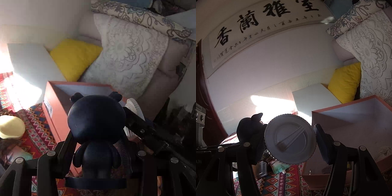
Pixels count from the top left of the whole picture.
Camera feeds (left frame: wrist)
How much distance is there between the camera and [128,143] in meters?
0.086

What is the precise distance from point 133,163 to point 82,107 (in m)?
0.069

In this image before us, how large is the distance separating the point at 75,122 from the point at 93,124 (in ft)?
0.061

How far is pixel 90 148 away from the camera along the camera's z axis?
0.257 ft

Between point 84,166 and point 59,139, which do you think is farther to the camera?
point 59,139

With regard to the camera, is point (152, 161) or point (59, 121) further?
point (59, 121)

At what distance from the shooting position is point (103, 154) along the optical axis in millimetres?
74

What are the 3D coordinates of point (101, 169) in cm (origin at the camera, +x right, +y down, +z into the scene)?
(0.3, 6.1, 6.6)

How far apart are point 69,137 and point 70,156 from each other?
0.021m

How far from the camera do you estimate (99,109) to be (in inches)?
3.46

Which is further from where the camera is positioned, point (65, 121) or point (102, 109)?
point (65, 121)

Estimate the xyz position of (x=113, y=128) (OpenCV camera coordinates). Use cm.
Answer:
(1.5, 2.9, 8.8)

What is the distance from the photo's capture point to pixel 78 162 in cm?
7.8

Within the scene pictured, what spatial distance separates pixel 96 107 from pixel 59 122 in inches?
8.16

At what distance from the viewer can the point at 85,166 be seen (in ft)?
0.231

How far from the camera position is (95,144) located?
8.2cm

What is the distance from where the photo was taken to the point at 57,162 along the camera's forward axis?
0.063m
